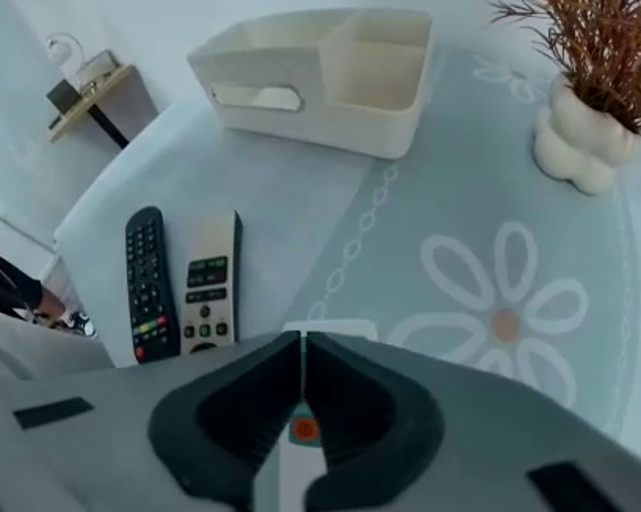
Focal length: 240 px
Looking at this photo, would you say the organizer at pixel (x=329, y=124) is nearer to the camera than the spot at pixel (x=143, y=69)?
Yes
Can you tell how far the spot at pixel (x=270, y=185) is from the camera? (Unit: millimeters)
About 222 millimeters from the camera.
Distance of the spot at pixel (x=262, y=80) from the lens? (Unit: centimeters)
The camera is 17.7 centimeters from the spot at pixel (x=262, y=80).
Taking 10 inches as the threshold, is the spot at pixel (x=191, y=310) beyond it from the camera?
No
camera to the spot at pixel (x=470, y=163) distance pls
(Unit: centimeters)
19.2 centimeters, roughly.
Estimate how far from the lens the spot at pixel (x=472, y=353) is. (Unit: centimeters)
14.2 centimeters.
